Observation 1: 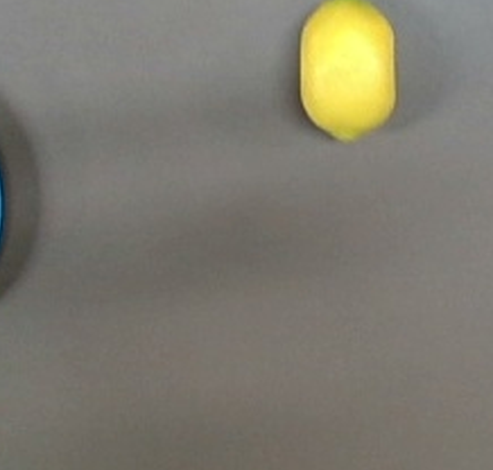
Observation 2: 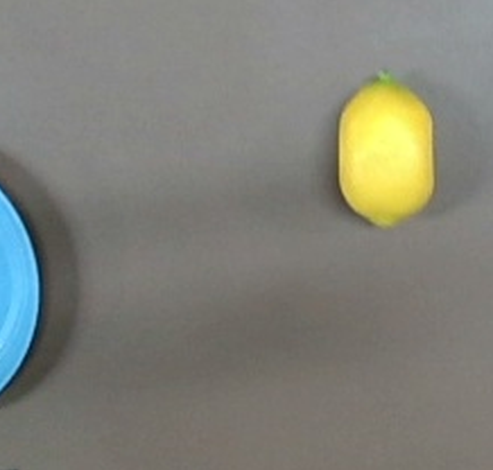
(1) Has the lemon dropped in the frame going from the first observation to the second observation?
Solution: yes
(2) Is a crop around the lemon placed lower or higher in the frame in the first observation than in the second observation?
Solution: higher
